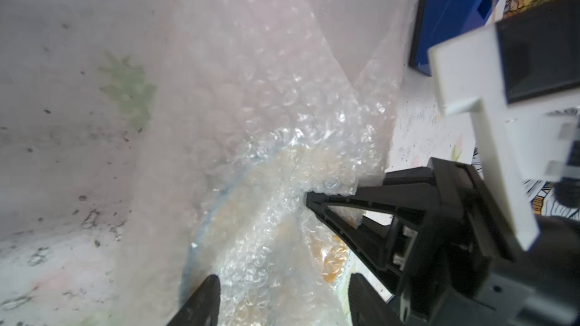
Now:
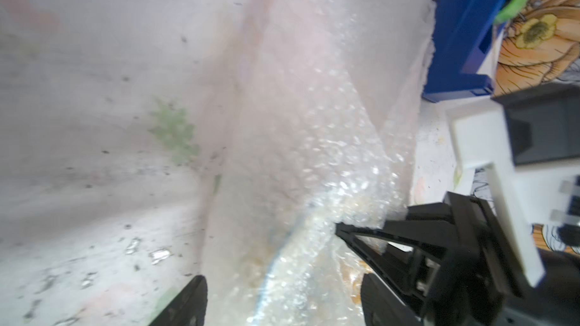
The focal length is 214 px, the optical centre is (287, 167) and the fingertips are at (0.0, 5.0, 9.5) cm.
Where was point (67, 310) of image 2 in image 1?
[17, 289]
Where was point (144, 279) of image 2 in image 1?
[107, 256]
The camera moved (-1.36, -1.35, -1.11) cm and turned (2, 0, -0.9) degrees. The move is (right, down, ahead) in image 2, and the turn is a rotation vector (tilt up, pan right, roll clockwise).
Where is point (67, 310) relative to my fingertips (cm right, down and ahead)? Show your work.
In image 1: (17, 289)
Lens distortion: small
With the camera's turn undone = (17, 289) rotated by (-2, 0, 0.9) degrees = (9, 295)
Disparity in x = 9 - 67 = -58 px
Pixels from centre = 9 - 287 = -278 px
Depth = (focal length × move right - pixels from centre × move ahead) / disparity = (214 × (-1.36) - (-278) × (-1.11)) / (-58) = (-291.04 - 308.58) / (-58) = -599.62 / (-58) = 10.3 cm
Right of the camera ≈ -10.6 cm
Down from the camera ≈ 6.5 cm
Offset = (right, down, depth) - fingertips = (-10.6, 6.5, 10.3) - (0.0, 5.0, 9.5) = (-10.6, 1.5, 0.8) cm
Between the fingers? no
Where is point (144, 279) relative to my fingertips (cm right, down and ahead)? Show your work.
In image 1: (107, 256)
Lens distortion: small
With the camera's turn undone = (107, 256) rotated by (-2, 0, 0.9) degrees = (103, 262)
Disparity in x = 103 - 144 = -41 px
Pixels from centre = 103 - 287 = -184 px
Depth = (focal length × move right - pixels from centre × move ahead) / disparity = (214 × (-1.36) - (-184) × (-1.11)) / (-41) = (-291.04 - 204.24) / (-41) = -495.28 / (-41) = 12.1 cm
Right of the camera ≈ -8.1 cm
Down from the camera ≈ 5.9 cm
Offset = (right, down, depth) - fingertips = (-8.1, 5.9, 12.1) - (0.0, 5.0, 9.5) = (-8.1, 0.9, 2.6) cm
Between the fingers? no
